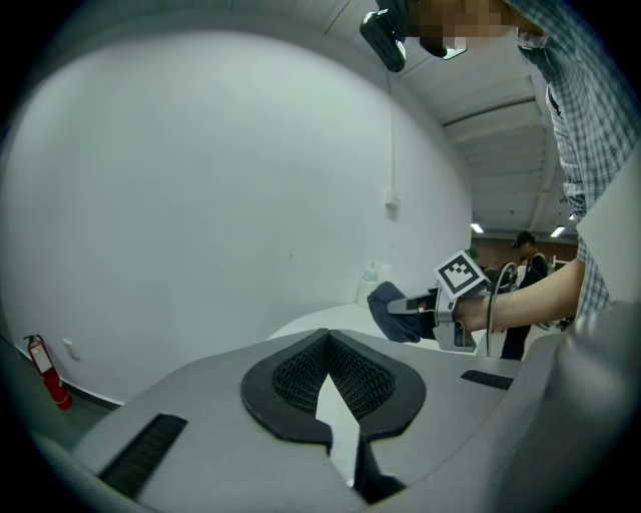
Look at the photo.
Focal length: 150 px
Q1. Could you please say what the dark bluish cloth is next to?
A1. The dark bluish cloth is next to the pale, bottle-like container, at the tip of the hand-held device.

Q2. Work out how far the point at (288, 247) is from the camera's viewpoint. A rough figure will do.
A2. 57 centimeters or so.

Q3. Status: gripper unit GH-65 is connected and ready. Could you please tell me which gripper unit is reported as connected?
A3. Gripper unit GH-65.

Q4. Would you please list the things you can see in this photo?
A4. I can see a fire extinguisher, a white wall with outlets, a white table, a dark cloth, a pale bottle-like container, a hand-held device with a square black-and-white marker, a person in a checked shirt, another person in the background, and the gripper's black jaws.

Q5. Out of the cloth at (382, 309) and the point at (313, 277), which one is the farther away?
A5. The point at (313, 277) sits farther back.

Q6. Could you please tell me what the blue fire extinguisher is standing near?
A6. The fire extinguisher is actually red, and it is standing near the white wall.

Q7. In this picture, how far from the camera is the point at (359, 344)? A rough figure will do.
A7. The camera is 8 centimeters from the point at (359, 344).

